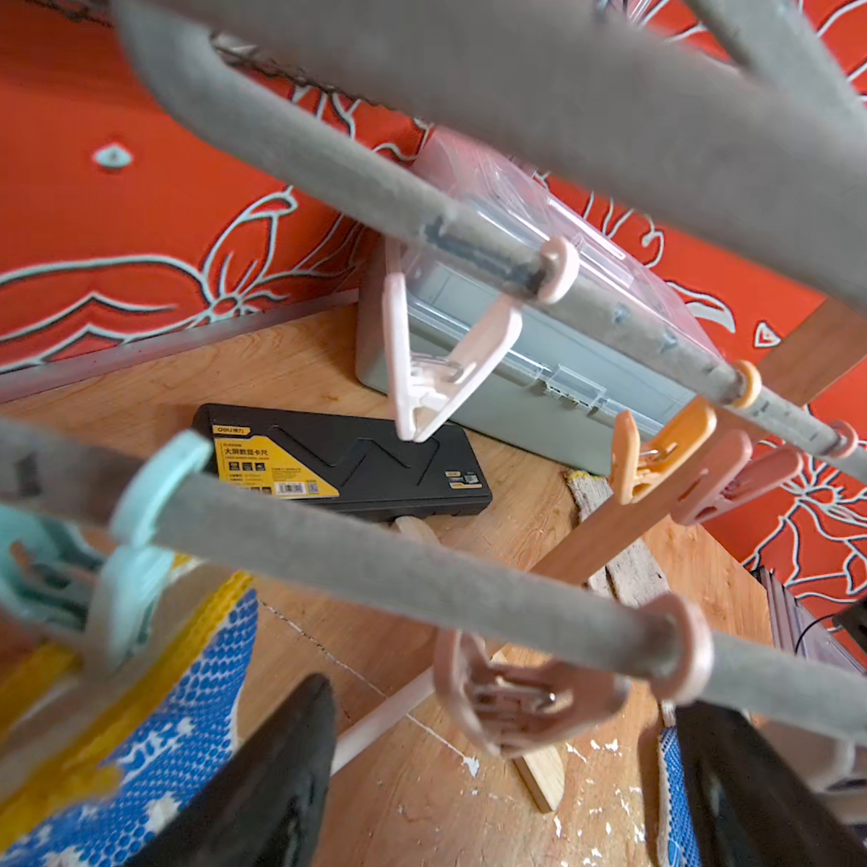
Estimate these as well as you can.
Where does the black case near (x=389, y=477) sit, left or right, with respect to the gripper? Left
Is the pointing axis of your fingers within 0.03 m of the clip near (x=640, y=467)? No
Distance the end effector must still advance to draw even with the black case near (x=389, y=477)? 28.2 cm
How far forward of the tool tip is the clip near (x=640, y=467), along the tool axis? 9.5 cm
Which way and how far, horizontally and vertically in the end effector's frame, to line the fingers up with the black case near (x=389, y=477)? 9.4 cm to the left; 13.7 cm down
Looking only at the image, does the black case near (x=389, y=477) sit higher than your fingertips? Yes
